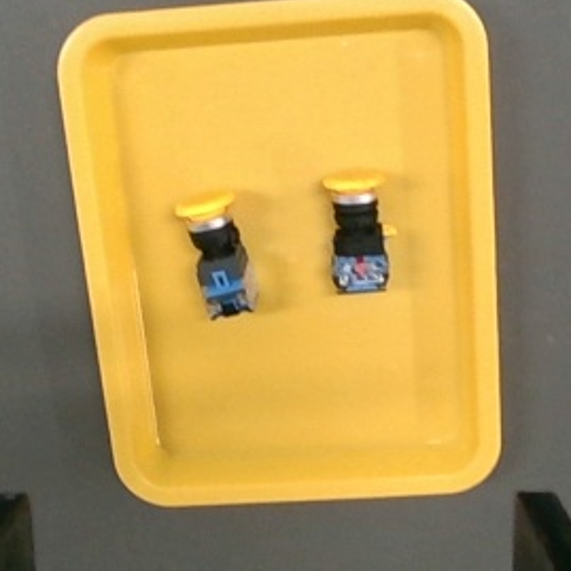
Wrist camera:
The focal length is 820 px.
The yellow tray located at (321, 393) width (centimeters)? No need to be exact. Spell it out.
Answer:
twenty-six centimetres
